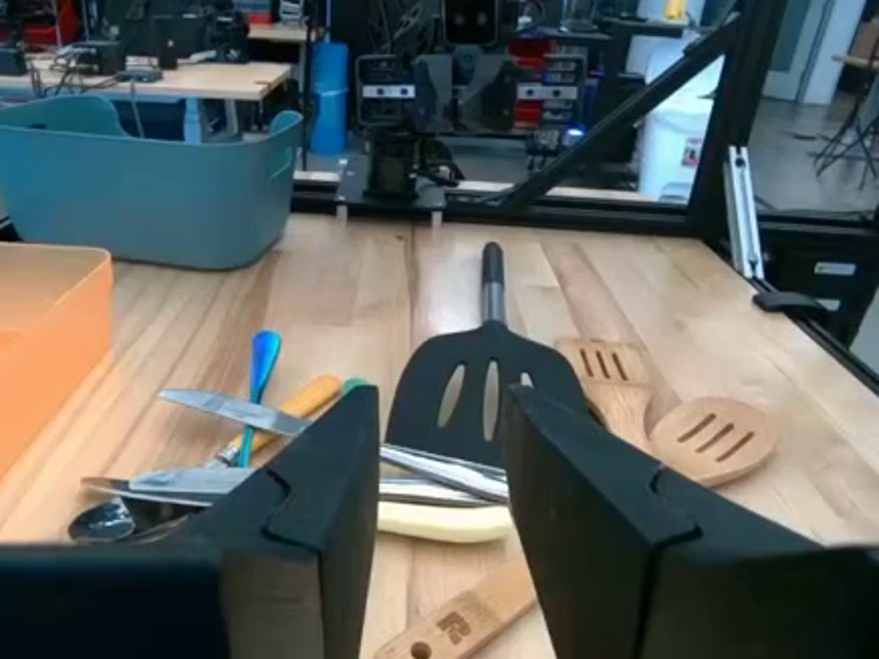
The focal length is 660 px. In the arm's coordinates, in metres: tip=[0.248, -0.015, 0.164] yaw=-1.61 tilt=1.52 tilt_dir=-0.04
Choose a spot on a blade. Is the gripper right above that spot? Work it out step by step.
Blade: pixel (220, 404)
Spot straight below the gripper: below the image
Error right in the image ~ -0.098 m
Error up in the image ~ 0.236 m
Image right, in the arm's axes = (cos(yaw), sin(yaw)) = (cos(-1.61), sin(-1.61)) = (-0.039, -0.999)
Image up, in the arm's axes = (-sin(yaw), cos(yaw)) = (0.999, -0.039)
Move = error right * image right + error up * image up = -0.098 * (-0.039, -0.999) + 0.236 * (0.999, -0.039) = (0.240, 0.089) m
Goal = tip + move = (0.248, -0.015) + (0.240, 0.089) = (0.488, 0.074) m
Distance to move = sqrt(0.240**2 + 0.089**2) = 0.256 m
Lined up (within 0.02 m)? 0.256 >= 0.02, so no
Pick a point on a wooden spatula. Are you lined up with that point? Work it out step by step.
Wooden spatula: pixel (712, 438)
Spot straight below the gripper: below the image
Error right in the image ~ 0.203 m
Error up in the image ~ 0.248 m
Image right, in the arm's axes = (cos(yaw), sin(yaw)) = (cos(-1.61), sin(-1.61)) = (-0.039, -0.999)
Image up, in the arm's axes = (-sin(yaw), cos(yaw)) = (0.999, -0.039)
Move = error right * image right + error up * image up = 0.203 * (-0.039, -0.999) + 0.248 * (0.999, -0.039) = (0.240, -0.212) m
Goal = tip + move = (0.248, -0.015) + (0.240, -0.212) = (0.488, -0.227) m
Distance to move = sqrt(0.240**2 + (-0.212)**2) = 0.320 m
Lined up (within 0.02 m)? 0.320 >= 0.02, so no
